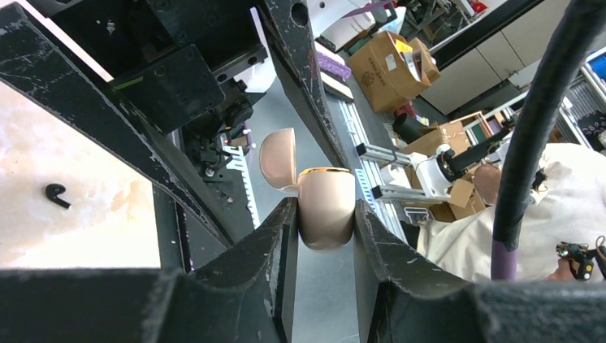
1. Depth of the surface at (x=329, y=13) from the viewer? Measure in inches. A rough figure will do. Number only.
16
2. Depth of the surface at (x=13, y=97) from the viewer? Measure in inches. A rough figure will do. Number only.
16
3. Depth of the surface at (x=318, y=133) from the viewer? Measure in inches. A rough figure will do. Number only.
7
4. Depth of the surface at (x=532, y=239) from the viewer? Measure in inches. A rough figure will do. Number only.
37
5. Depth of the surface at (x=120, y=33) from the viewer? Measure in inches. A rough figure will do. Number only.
6
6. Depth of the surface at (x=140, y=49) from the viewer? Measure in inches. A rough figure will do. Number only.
6
